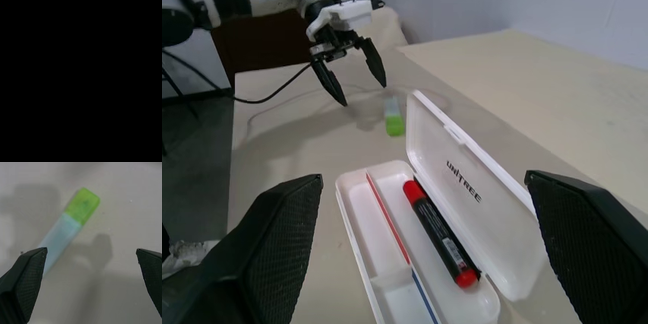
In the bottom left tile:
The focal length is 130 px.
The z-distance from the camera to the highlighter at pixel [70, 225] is 146 millimetres.
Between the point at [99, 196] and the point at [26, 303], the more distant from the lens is the point at [99, 196].
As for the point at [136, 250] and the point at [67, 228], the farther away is the point at [67, 228].
